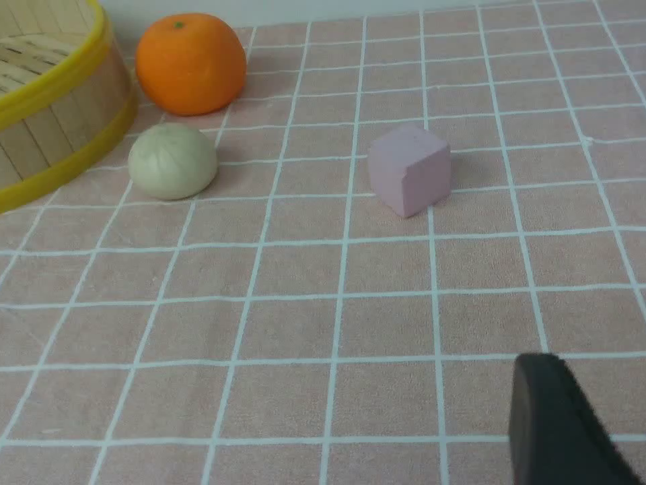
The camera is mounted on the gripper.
**How much jaw opening does the off-white bun require, in centimetres? Format: JSON**
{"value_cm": 5.3}

**I want to know how far the off-white bun is from the camera. Report lengths in centimetres. Format: JSON**
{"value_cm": 36.9}

